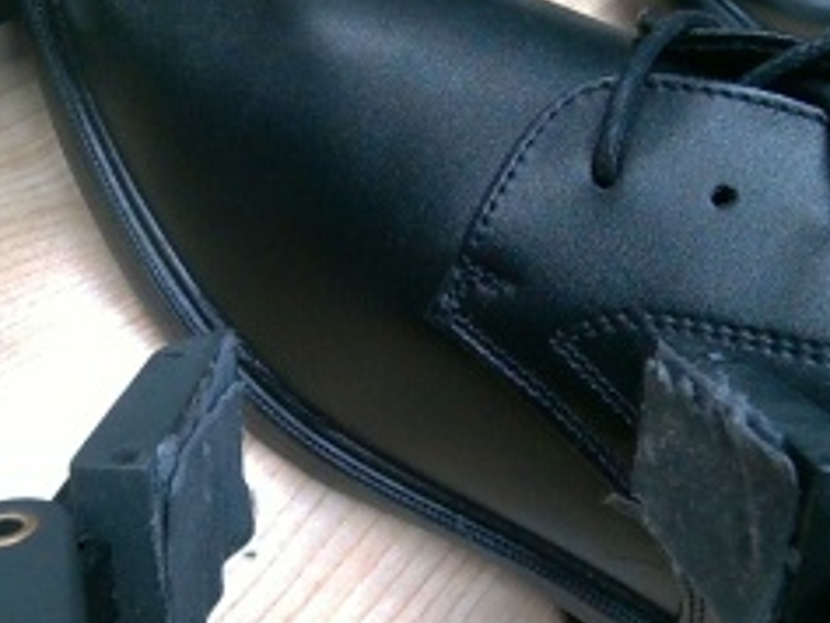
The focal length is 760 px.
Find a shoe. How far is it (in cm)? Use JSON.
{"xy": [527, 222], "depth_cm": 12.0}
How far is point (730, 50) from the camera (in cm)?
11.6
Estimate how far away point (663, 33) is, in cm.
11.9
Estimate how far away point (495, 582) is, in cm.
17.2
